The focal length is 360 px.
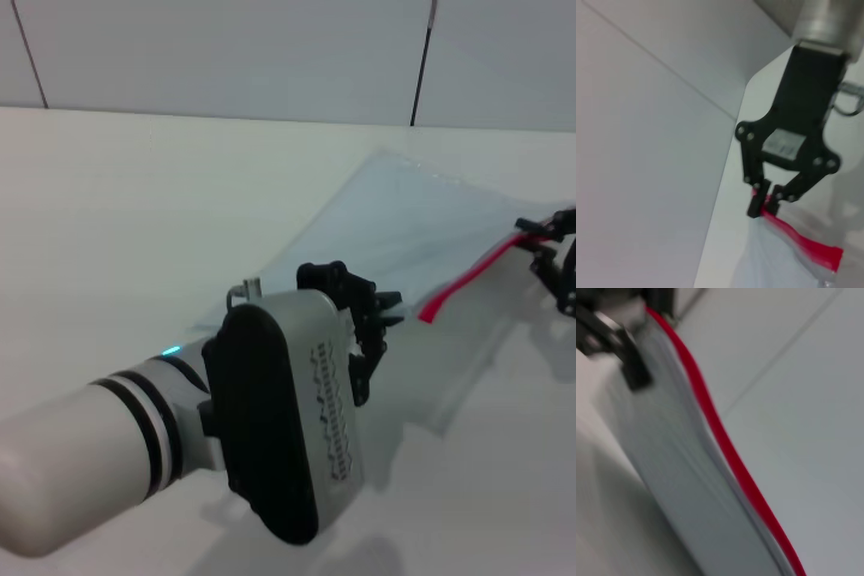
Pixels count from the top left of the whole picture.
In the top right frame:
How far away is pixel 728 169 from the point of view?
0.67 m

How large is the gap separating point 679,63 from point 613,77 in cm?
15.1

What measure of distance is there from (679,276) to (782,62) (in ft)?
1.50

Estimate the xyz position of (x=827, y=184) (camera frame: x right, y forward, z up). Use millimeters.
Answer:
(125, 422, -46)

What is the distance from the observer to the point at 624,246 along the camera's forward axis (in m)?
0.49

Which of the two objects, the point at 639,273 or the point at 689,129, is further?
the point at 689,129

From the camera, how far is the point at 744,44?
80.5 cm

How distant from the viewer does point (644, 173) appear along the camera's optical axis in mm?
547

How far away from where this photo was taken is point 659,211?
541mm

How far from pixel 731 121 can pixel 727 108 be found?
2.8 centimetres

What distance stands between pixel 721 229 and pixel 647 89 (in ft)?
0.84

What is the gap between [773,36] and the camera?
87.1cm

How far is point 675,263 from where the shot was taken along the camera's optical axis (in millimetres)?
529

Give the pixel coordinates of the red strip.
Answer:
[802,241]

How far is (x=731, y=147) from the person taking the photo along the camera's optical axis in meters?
0.71

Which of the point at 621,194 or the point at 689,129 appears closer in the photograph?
the point at 621,194

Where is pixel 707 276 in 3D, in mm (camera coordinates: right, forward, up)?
(-17, 519, -188)

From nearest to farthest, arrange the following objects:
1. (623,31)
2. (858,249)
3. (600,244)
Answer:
1. (858,249)
2. (600,244)
3. (623,31)
